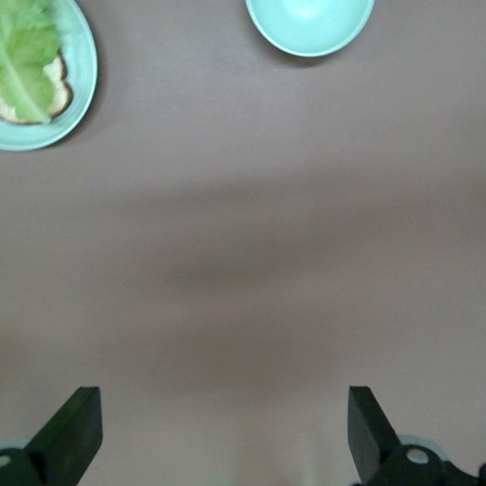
**Question:** Shift needed to aim at the blue plate at 310,13, excluding any forward motion? (Unit: cm) Just the number. Use signs: + is right and down.
**Answer:** 7.5, -28.7

**Question:** How far is the blue plate at 310,13 in front of your fingers, counting only the direction they point? (Unit: cm) Just the number.
**Answer:** 33.3

